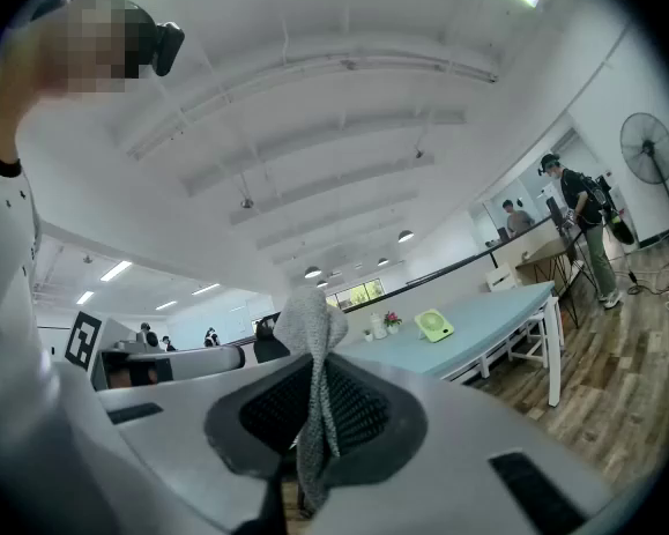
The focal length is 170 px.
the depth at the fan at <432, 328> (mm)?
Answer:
About 731 mm
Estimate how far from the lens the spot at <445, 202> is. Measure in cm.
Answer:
About 447.1 cm
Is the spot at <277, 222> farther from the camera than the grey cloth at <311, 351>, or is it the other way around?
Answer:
The spot at <277, 222>
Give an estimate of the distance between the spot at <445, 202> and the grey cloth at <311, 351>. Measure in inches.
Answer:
About 227.4 in
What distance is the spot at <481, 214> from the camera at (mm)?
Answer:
About 4306 mm
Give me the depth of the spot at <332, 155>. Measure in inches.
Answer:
About 118.5 in
